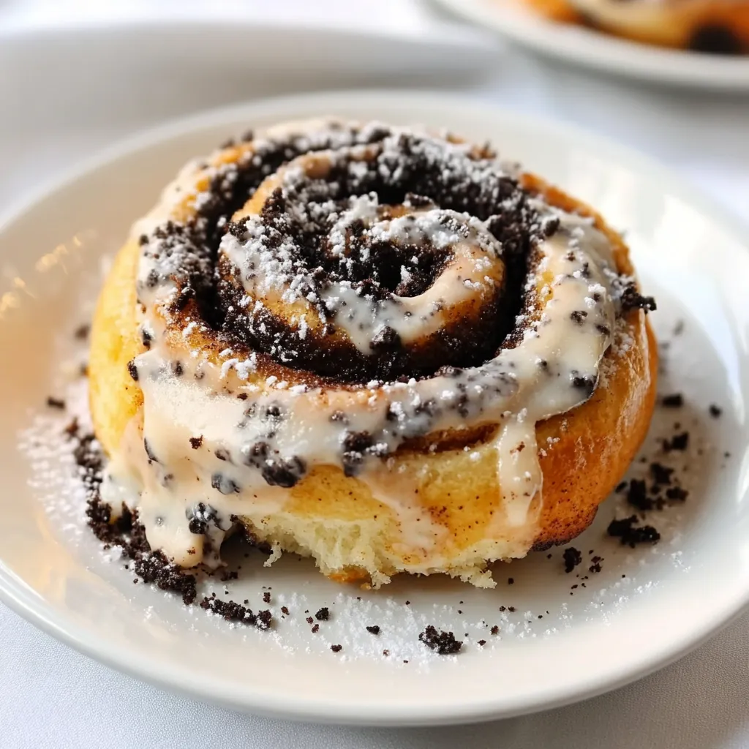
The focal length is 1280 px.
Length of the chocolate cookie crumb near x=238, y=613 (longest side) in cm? 1.2 centimeters
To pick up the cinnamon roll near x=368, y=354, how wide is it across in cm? 9.8 centimeters
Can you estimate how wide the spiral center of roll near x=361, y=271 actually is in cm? 5.1 centimeters
